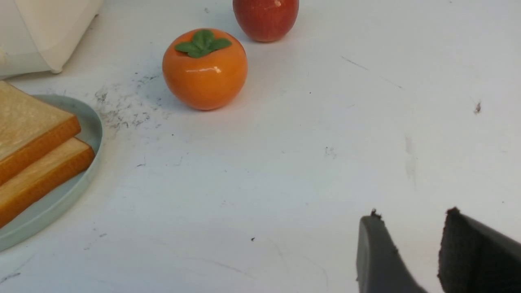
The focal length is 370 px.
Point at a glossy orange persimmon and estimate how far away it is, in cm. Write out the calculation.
Position in the image: (204, 69)
Edge pixels: (173, 41), (238, 93)
Size in the image = sqrt((238 - 173)^2 + (93 - 41)^2) = 83 px
True size ≈ 8.1 cm
Depth = focal length * true size / size in the image = 370 * 8.1 / 83 = 36.1 cm
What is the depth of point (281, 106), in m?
0.37
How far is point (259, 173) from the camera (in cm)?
30.6
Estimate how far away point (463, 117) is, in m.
0.34
